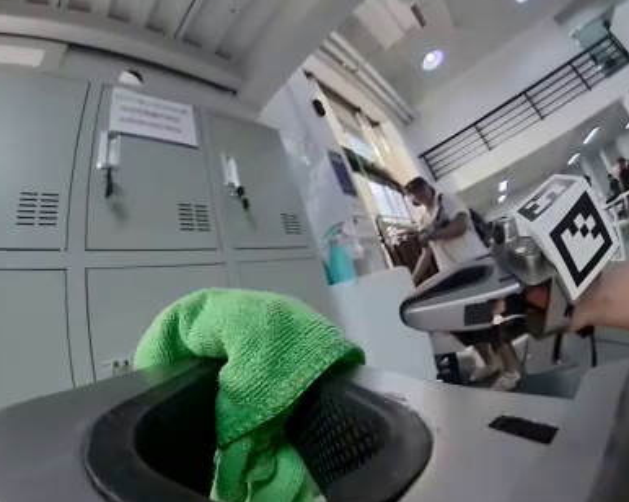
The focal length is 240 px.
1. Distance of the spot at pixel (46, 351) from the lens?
20.0 cm
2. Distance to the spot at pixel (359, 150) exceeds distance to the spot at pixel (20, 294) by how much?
374.5 cm
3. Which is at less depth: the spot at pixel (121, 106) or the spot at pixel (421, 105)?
The spot at pixel (121, 106)
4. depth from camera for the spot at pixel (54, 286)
23.2 cm
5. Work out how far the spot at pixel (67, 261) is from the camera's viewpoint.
25.5 cm
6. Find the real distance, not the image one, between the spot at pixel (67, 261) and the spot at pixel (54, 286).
4.4 cm
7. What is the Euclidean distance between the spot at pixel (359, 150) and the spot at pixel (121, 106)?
395.4 cm
